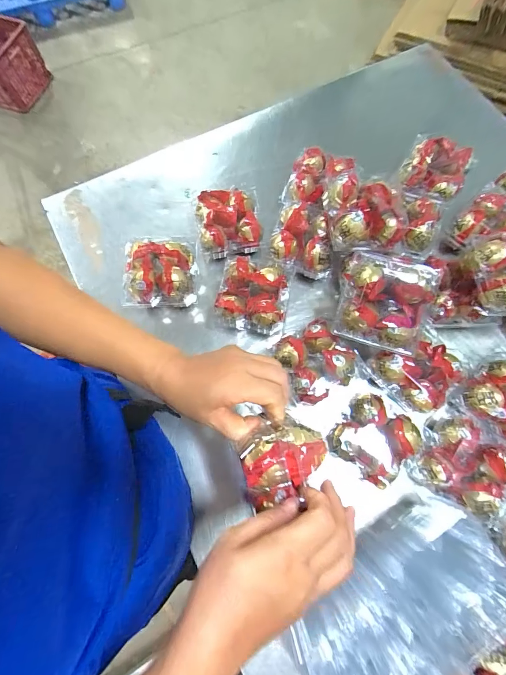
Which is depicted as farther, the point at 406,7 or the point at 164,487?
the point at 406,7

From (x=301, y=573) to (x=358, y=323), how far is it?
0.299m

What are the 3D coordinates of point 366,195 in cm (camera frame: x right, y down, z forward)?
(17.0, -21.3, 49.4)

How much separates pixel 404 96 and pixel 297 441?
84.3cm

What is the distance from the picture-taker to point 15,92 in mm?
1523

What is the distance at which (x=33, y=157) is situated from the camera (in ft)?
5.260

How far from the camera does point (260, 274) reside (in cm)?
49.5

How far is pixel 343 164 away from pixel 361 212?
164 millimetres

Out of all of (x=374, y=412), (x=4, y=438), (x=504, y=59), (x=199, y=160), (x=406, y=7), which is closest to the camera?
(x=4, y=438)

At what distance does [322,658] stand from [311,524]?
25.1 centimetres

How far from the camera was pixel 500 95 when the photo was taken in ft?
4.522

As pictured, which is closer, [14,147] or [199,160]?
[199,160]

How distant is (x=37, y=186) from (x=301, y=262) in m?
1.539

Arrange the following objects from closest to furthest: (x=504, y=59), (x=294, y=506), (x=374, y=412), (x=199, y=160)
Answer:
1. (x=294, y=506)
2. (x=374, y=412)
3. (x=199, y=160)
4. (x=504, y=59)

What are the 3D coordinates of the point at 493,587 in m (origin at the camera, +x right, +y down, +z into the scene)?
(0.277, 0.287, 0.379)

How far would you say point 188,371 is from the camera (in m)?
0.290

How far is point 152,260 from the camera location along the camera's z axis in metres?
0.503

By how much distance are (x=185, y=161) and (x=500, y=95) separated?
1.529 metres

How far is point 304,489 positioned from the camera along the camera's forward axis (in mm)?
260

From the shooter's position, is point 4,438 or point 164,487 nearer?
point 4,438

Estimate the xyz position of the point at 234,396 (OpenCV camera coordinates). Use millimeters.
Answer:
(-16, 49, 276)

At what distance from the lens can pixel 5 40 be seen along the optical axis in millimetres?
1441

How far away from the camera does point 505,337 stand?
0.536 metres
